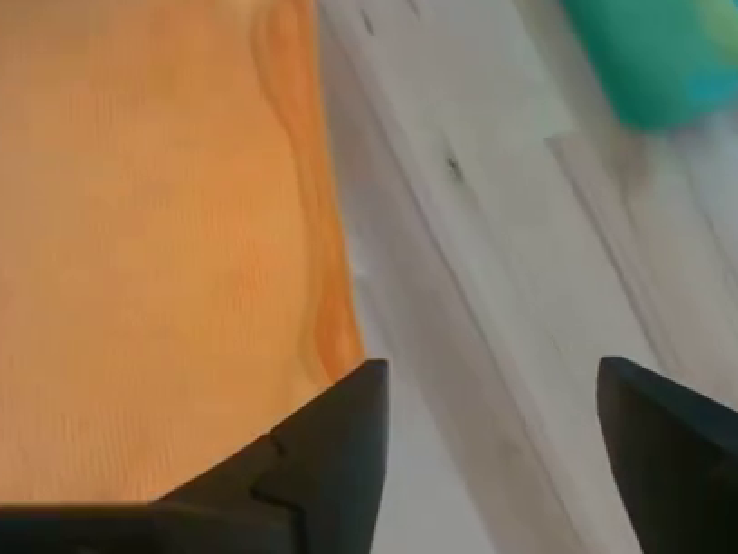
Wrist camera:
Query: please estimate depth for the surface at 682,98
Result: 24.8 centimetres
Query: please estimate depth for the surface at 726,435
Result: 6.8 centimetres
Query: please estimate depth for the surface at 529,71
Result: 28.0 centimetres
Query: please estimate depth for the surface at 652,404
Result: 7.9 centimetres
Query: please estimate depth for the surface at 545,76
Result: 28.2 centimetres
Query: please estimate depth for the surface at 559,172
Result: 27.0 centimetres
